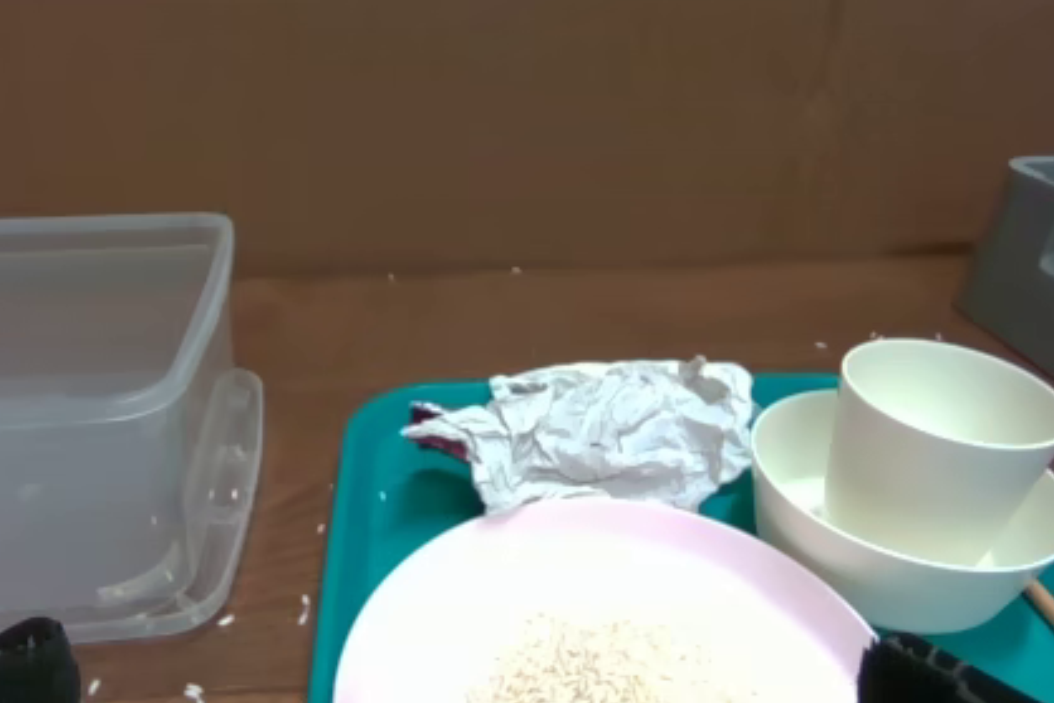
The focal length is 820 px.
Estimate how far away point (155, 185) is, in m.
0.563
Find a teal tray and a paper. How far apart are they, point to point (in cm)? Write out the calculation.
Teal tray: pixel (382, 527), depth ≈ 36.3 cm
Paper: pixel (629, 432), depth ≈ 35.2 cm
Offset across the image ≈ 11.6 cm
Depth offset = 36.3 − 35.2 = 1.1 cm
Total distance = √(offset across the image² + depth offset²) = √(11.6² + 1.1²) = 11.7 cm
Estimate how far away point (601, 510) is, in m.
0.341
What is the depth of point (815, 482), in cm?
36.8
